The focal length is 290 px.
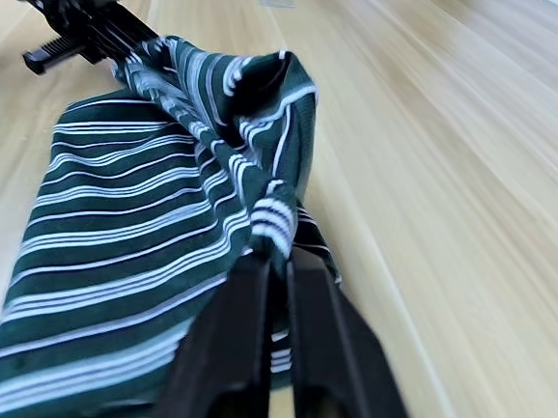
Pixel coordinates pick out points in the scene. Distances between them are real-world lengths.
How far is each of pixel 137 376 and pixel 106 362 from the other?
0.015 metres

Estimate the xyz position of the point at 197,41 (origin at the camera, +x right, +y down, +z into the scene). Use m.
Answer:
(-0.097, -0.198, 0.362)

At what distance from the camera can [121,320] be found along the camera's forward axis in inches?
5.43

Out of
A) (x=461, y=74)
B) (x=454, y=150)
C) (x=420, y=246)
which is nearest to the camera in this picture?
(x=420, y=246)

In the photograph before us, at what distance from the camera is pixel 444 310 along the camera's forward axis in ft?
0.543

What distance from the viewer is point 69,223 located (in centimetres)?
16.5

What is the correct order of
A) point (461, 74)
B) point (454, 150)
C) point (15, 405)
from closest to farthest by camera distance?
point (15, 405)
point (454, 150)
point (461, 74)

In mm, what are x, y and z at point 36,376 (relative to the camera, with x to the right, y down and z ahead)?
(-100, 69, 116)

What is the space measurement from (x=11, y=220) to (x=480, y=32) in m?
0.636

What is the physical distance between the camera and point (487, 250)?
0.198 meters

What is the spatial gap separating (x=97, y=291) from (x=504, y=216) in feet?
0.897

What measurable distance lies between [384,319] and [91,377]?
144 mm

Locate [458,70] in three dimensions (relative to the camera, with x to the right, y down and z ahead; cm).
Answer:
(22.4, -17.2, 37.9)

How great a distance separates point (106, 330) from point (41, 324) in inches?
1.08

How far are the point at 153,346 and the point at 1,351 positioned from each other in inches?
2.45

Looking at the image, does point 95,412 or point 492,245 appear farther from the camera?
point 492,245

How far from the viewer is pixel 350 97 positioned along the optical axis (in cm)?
31.3

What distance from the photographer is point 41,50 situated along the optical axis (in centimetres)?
22.2

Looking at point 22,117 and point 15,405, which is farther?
point 22,117

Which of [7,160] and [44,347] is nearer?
[44,347]

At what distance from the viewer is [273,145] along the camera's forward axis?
0.433 ft

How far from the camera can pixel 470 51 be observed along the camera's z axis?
42.3 cm

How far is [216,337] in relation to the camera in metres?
0.061
